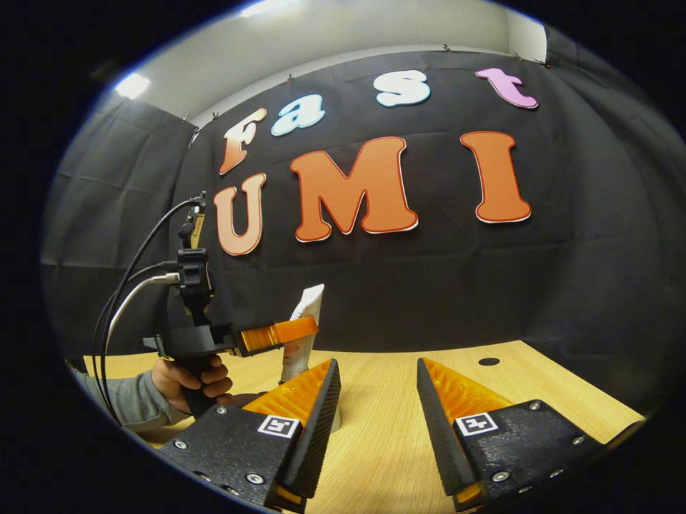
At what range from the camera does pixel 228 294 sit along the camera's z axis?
2.813 feet

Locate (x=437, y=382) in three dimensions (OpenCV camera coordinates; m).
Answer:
(0.050, 0.079, 0.101)

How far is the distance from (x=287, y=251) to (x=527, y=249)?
2.264 feet

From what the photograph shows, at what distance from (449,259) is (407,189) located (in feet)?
0.75

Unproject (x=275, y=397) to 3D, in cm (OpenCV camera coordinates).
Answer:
(-3.9, 8.1, 9.5)

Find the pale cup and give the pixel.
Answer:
[337,420]

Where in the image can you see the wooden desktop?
[386,443]

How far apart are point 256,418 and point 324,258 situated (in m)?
0.61

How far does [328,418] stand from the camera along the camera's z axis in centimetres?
8.9

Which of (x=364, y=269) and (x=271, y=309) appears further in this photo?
(x=271, y=309)

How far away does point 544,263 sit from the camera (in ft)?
1.34

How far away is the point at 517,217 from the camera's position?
0.43m

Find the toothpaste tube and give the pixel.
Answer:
[309,305]

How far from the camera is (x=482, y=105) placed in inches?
16.94

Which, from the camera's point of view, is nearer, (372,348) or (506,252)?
(506,252)

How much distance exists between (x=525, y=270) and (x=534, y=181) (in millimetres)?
266

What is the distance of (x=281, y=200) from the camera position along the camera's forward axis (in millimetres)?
712

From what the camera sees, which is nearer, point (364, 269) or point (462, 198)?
point (462, 198)

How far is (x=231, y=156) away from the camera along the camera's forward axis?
0.83m

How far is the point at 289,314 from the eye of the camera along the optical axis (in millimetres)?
740
